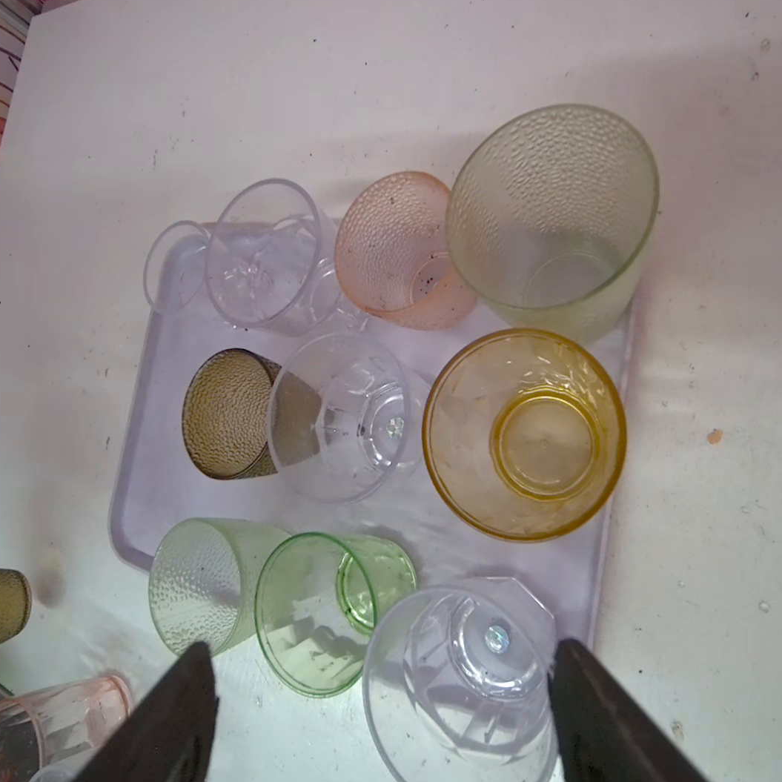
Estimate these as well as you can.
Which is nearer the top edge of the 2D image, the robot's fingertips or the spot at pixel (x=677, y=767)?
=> the robot's fingertips
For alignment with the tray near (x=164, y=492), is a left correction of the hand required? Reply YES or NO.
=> YES
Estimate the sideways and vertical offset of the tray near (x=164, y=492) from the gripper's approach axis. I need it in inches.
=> 6.8 in to the left, 6.9 in down
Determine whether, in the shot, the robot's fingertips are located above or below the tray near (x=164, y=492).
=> below
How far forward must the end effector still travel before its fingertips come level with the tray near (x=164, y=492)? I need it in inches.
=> 10.8 in
